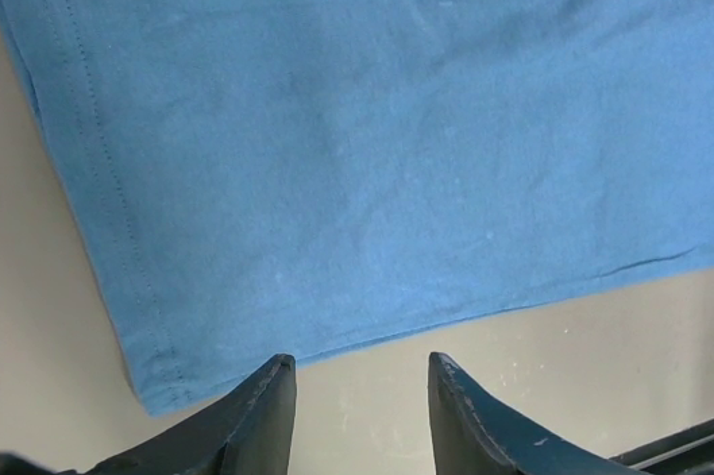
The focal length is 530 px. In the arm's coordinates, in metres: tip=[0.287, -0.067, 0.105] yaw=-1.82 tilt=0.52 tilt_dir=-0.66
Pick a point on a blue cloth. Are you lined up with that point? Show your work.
Blue cloth: pixel (315, 166)
Going straight down, the gripper lands at: (315, 265)
Error right in the image ~ 0.002 m
Error up in the image ~ 0.043 m
Image right, in the arm's axes = (cos(yaw), sin(yaw)) = (cos(-1.82), sin(-1.82)) = (-0.247, -0.969)
Image up, in the arm's axes = (-sin(yaw), cos(yaw)) = (0.969, -0.247)
Move = error right * image right + error up * image up = 0.002 * (-0.247, -0.969) + 0.043 * (0.969, -0.247) = (0.041, -0.013) m
Goal = tip + move = (0.287, -0.067) + (0.041, -0.013) = (0.328, -0.080) m
Distance to move = sqrt(0.041**2 + (-0.013)**2) = 0.043 m
Lined up (within 0.02 m)? 0.043 >= 0.02, so no
